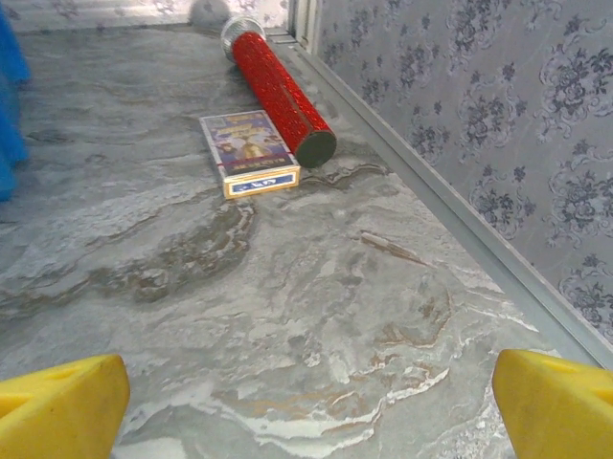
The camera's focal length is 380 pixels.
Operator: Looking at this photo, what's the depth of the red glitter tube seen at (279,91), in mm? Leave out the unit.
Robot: 330
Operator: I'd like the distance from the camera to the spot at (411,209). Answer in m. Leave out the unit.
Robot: 0.30
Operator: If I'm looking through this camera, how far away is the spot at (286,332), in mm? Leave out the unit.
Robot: 216
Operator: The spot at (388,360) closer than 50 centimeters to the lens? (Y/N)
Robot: Y
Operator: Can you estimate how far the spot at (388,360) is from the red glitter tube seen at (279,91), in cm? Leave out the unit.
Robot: 24
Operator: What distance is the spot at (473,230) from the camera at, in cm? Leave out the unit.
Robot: 36
